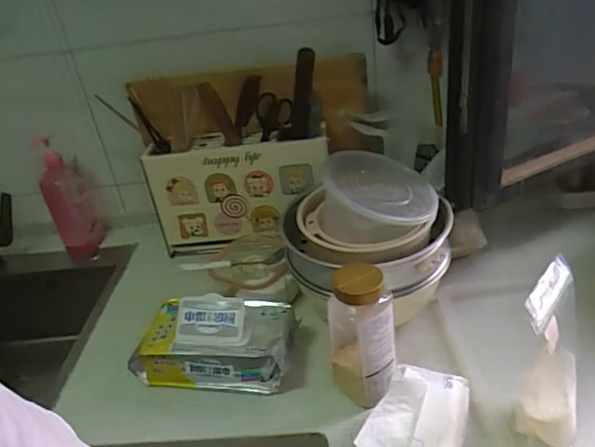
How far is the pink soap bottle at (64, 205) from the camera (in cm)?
109.9
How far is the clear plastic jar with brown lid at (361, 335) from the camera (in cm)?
67.7
